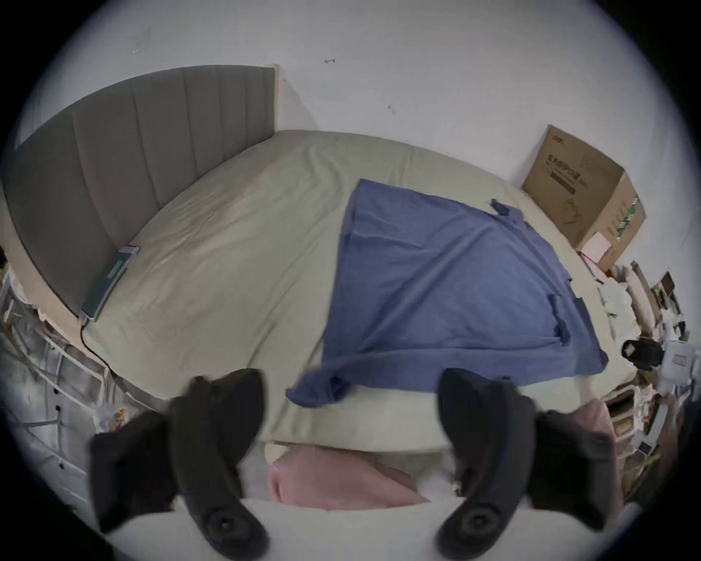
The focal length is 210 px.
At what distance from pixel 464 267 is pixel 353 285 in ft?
0.655

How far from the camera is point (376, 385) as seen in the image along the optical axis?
0.180m

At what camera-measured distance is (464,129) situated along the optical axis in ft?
2.570

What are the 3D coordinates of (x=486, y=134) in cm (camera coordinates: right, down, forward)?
(72.8, -78.5, 77.0)

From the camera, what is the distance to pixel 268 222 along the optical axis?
326 mm

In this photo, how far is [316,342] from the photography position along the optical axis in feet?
0.678

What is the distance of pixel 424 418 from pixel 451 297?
6.56 inches

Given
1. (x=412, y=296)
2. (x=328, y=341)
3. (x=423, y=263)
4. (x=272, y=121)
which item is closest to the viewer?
(x=328, y=341)

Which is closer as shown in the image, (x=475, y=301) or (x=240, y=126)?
(x=475, y=301)

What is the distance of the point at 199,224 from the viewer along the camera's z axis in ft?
1.017

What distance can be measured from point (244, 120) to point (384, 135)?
0.674 meters

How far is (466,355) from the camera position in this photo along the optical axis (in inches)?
8.28

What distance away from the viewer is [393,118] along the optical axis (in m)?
0.810

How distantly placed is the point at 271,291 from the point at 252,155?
1.956 feet

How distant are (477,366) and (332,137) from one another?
0.960 meters

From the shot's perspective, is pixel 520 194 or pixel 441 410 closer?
pixel 441 410

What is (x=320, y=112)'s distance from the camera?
0.811 m

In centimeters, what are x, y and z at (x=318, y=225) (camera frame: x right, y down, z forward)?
(-5.3, -9.3, 33.3)

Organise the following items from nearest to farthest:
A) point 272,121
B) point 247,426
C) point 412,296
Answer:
point 247,426 < point 412,296 < point 272,121

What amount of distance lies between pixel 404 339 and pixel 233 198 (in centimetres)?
41.7

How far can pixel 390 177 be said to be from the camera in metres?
0.515

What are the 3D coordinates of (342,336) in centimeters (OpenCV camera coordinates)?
(-0.9, 5.7, 21.1)

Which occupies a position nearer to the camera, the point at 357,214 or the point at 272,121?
the point at 357,214
